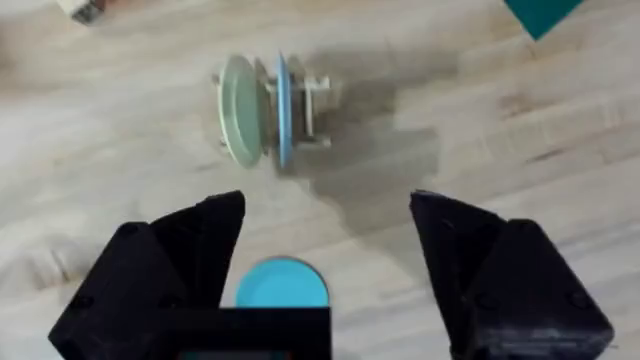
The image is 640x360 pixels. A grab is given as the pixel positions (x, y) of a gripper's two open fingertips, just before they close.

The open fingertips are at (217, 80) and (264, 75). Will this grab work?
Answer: Yes

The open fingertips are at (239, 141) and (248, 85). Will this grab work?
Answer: No

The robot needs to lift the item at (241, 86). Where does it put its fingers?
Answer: [[216, 113], [270, 110]]

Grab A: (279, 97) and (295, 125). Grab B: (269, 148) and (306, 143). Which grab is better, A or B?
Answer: B

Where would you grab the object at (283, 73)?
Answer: [[271, 111], [303, 111]]

